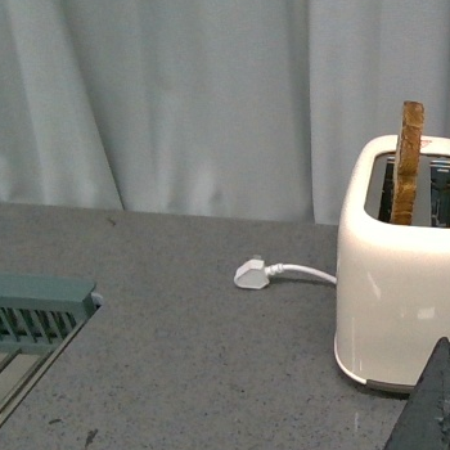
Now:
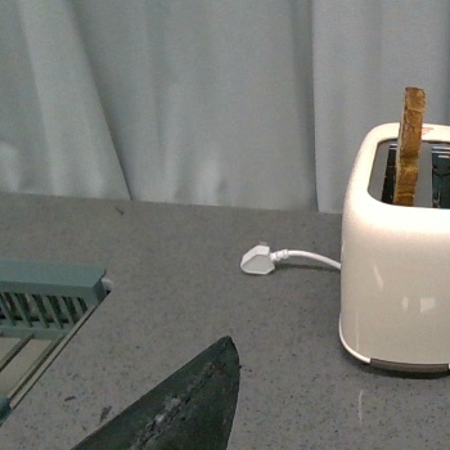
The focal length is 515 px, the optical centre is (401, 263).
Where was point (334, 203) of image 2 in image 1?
[331, 214]
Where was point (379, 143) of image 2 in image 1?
[377, 156]
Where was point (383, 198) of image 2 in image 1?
[381, 215]
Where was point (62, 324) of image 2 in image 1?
[50, 339]
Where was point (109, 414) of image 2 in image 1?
[95, 438]
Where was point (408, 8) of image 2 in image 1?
[407, 17]
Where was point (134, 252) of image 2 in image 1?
[125, 265]
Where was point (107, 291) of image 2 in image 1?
[96, 306]
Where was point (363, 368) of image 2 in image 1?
[359, 389]
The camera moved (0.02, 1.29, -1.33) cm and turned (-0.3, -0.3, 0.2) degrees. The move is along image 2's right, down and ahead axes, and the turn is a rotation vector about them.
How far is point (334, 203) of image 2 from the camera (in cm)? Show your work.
Match in image 1: (331, 214)
Lens distortion: small
With the camera's turn undone = (331, 214) rotated by (0.3, 0.3, -0.2) degrees = (334, 212)
Shift in y = 212 − 203 = 9 px, too small to triangulate
Estimated depth ≈ 71.7 cm
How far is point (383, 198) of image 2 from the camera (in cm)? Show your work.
Match in image 1: (381, 215)
Lens distortion: small
With the camera's turn undone = (381, 215) rotated by (0.3, 0.3, -0.2) degrees = (384, 212)
Shift in y = 212 − 198 = 14 px
Pixels from centre = 212 − 263 = -51 px
Depth = (focal length × move down − pixels from centre × move ahead) ÷ shift = (515 × 1.29 − (-51) × (-1.33)) ÷ 14 = (664.35 − 67.83) ÷ 14 = 596.52 ÷ 14 = 42.6 cm
